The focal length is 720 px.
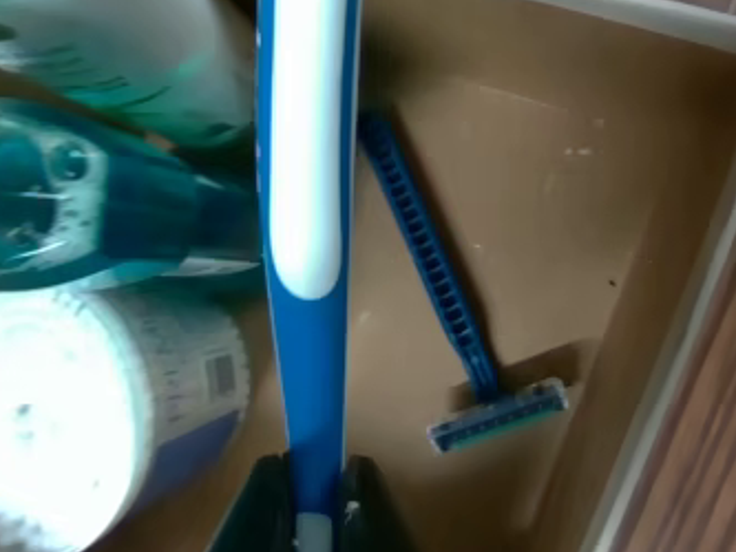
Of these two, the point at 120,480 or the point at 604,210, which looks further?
the point at 604,210

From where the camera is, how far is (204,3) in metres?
0.169

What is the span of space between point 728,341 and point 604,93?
8.4 centimetres

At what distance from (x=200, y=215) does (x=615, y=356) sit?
0.446ft

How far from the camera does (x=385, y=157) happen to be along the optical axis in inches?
9.58

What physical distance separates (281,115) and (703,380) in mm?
199

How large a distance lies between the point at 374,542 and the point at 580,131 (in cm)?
19.0

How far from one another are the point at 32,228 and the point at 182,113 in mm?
68

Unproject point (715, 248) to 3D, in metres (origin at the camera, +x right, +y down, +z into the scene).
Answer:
(0.061, -0.005, 0.131)

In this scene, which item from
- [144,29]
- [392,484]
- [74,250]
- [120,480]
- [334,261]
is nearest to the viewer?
[334,261]

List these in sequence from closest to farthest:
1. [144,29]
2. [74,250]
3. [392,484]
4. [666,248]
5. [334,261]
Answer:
[334,261]
[74,250]
[144,29]
[666,248]
[392,484]

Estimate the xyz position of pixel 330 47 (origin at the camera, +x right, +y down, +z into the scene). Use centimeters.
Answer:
(-0.4, -2.1, 6.6)

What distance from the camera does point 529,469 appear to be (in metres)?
0.238

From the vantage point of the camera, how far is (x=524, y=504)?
0.239 metres

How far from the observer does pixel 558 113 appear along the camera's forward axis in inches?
9.20

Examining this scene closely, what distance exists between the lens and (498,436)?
0.240m

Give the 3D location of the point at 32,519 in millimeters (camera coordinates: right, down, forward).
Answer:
(-91, 66, 190)

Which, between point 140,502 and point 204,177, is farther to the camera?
point 140,502

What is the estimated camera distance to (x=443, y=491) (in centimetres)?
24.4

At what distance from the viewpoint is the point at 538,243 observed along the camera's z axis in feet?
0.773

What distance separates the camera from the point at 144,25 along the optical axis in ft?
0.489
